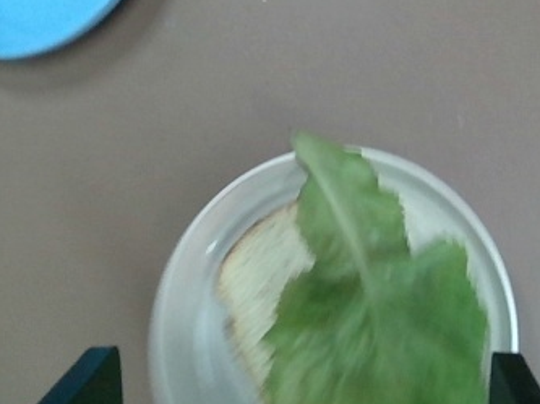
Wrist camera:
am i left of the plate at (179, 348)
[A] Yes
[B] No
[B] No
Which of the lettuce at (375, 341) and the bread at (250, 281) sits nearer to my fingertips?
[A] the bread
[B] the lettuce
[B] the lettuce
What forward distance along the tool axis separates the fingertips from the plate at (179, 348)?
[A] 2cm
[B] 18cm
[C] 4cm
[D] 9cm
[B] 18cm
